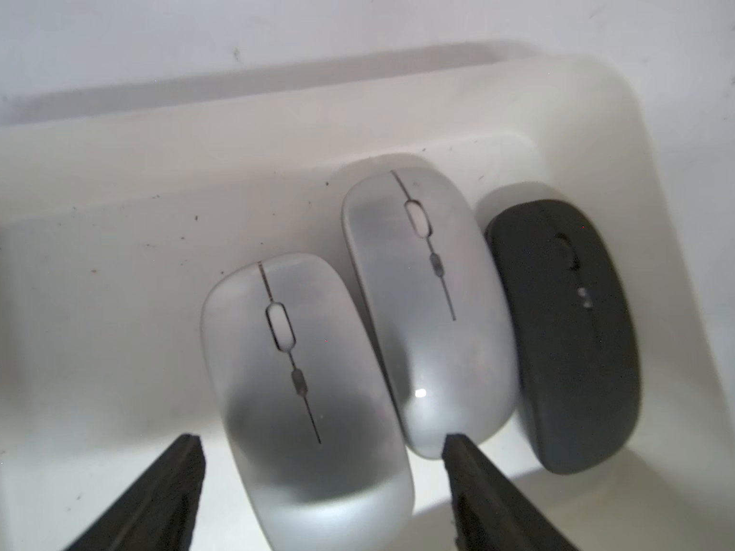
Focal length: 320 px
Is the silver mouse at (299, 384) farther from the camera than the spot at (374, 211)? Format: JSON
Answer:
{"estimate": false}
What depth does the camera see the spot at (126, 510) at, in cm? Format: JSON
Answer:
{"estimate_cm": 6.1}
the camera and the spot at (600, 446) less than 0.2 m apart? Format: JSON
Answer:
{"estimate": true}
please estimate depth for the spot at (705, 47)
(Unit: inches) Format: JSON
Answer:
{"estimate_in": 8.7}
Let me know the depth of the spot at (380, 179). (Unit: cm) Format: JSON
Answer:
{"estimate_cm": 13.8}
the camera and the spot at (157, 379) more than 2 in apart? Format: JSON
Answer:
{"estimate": true}
